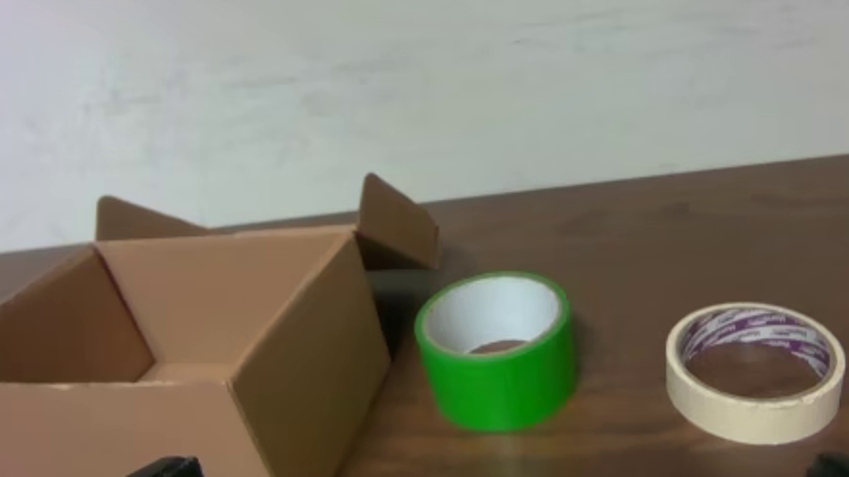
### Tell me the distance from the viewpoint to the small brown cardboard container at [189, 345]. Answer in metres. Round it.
It's 0.44 m away.

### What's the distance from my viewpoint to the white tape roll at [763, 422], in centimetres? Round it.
Approximately 30 cm.

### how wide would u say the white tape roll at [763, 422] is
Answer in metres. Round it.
Something like 0.08 m.

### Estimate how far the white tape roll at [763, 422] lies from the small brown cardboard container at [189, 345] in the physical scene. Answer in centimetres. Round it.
Approximately 37 cm.

